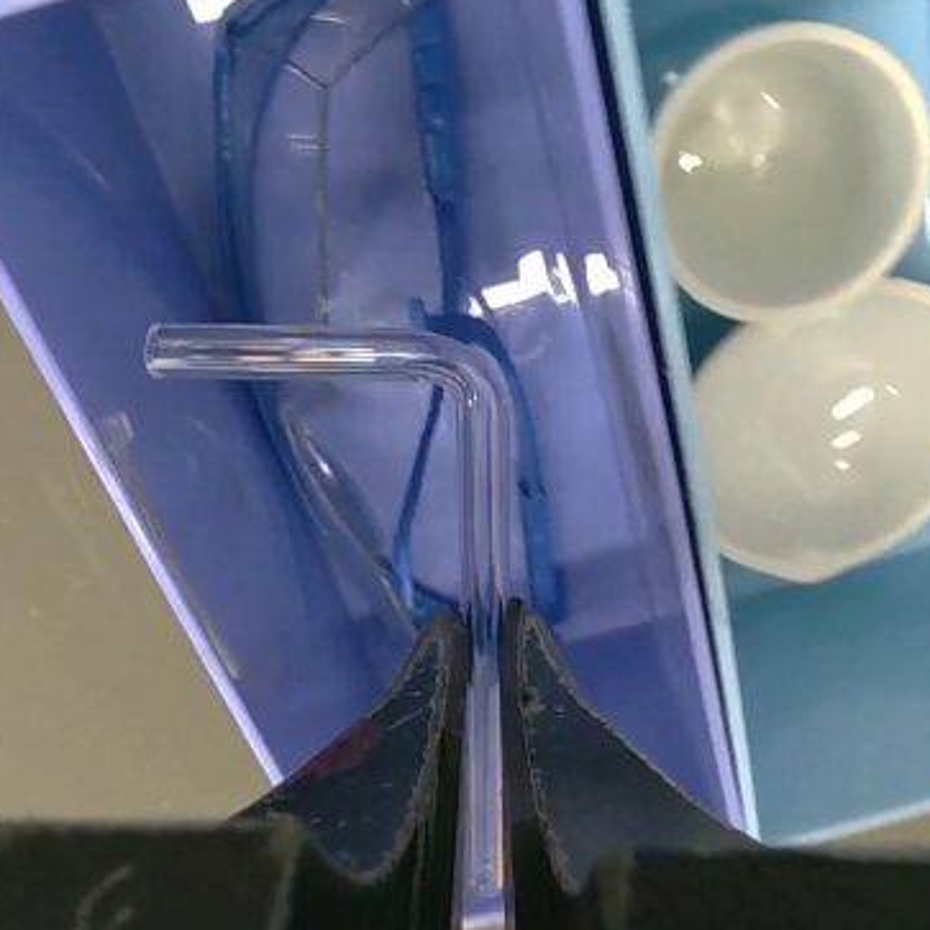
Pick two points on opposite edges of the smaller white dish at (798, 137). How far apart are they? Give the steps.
Actual size: about 4.4 cm
Edge pixels: (761, 27), (829, 297)
Size in pixels = sqrt((829 - 761)^2 + (297 - 27)^2) = 278 px
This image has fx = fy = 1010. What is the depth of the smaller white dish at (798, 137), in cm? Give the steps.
Depth = focal length * actual size / size in pixels = 1010 * 4.4 / 278 = 16.0 cm
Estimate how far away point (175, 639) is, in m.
0.234
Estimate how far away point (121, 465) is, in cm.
13.1
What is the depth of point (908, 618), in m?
0.218
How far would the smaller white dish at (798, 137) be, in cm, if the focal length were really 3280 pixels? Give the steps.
Depth = focal length * actual size / size in pixels = 3280 * 4.4 / 278 = 51.9 cm
